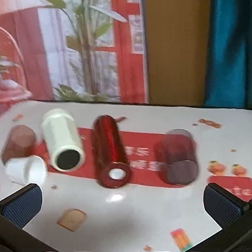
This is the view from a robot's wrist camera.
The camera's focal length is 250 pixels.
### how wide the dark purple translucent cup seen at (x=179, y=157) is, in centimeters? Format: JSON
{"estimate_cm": 6.2}

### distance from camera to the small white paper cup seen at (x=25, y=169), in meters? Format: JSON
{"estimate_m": 0.455}

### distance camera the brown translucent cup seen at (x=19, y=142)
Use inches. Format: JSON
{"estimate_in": 20.5}

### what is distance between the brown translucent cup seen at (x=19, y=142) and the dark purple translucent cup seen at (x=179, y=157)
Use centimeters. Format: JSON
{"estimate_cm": 34.5}

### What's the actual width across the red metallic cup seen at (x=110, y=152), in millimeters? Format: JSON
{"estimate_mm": 66}

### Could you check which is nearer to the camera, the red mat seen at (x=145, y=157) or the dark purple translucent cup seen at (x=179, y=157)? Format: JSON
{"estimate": "dark purple translucent cup"}

